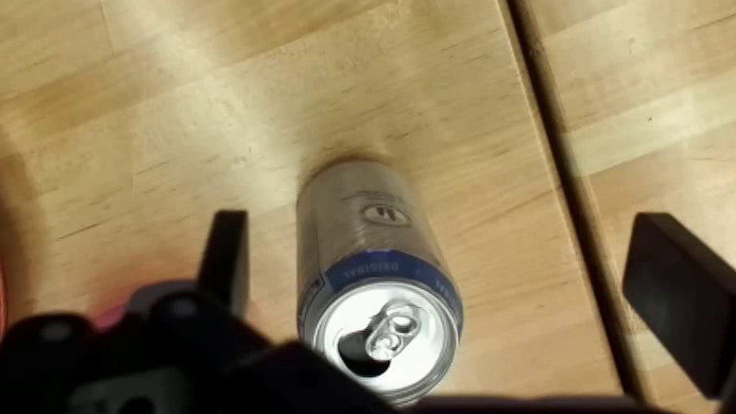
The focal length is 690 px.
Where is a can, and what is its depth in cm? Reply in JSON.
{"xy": [381, 304], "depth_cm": 25.8}
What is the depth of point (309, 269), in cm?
28.1
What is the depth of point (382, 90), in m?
0.350
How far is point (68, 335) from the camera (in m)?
0.104
